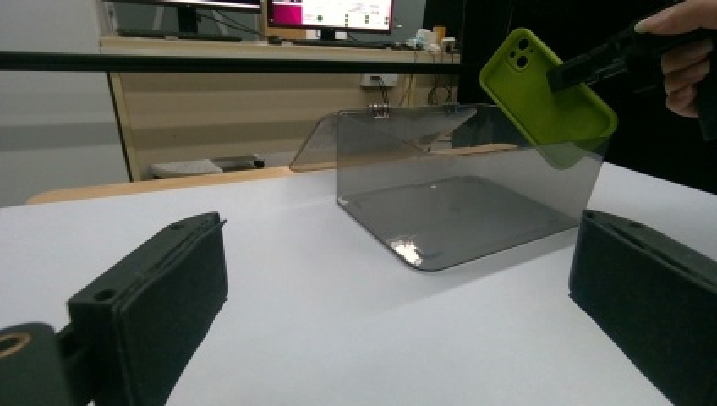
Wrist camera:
Nearer to camera: the spot at pixel x=225, y=234, or the lime-green phone case at pixel x=548, y=97? The spot at pixel x=225, y=234 is closer.
Determine the distance from the spot at pixel x=333, y=389 to the lime-green phone case at pixel x=548, y=97. Give it in m. Best guess: 0.358 metres.
how far away is the spot at pixel x=653, y=49 from the camera in this shot
Give it in m. Maybe 0.294 metres.
Which object lies further away from the lens, the spot at pixel x=467, y=144 or the spot at pixel x=435, y=347? The spot at pixel x=467, y=144 is the more distant one.
Could you estimate how far the spot at pixel x=579, y=374 is from the camera? Give it in m. I'd estimate 0.208 metres.
Estimate the distance that separates the spot at pixel x=467, y=144 and the spot at pixel x=579, y=374. Give it in m. 0.339 metres
